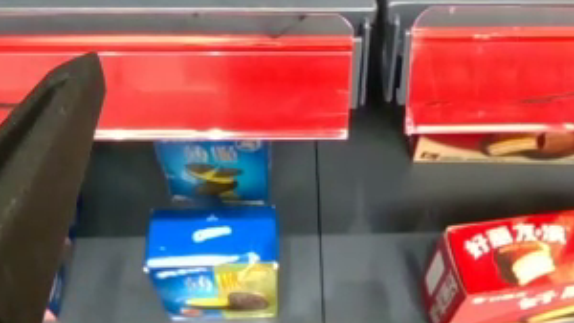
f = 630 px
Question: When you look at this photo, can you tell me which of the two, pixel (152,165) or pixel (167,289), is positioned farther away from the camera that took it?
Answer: pixel (152,165)

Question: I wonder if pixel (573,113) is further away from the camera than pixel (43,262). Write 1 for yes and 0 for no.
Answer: 1

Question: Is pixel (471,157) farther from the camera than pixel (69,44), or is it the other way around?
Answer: pixel (471,157)

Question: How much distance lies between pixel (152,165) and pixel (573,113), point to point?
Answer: approximately 49.6 cm

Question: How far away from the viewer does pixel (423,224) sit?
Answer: approximately 63.0 cm

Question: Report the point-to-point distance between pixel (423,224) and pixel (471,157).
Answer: approximately 8.9 cm

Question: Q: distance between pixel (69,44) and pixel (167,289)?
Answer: approximately 33.7 cm

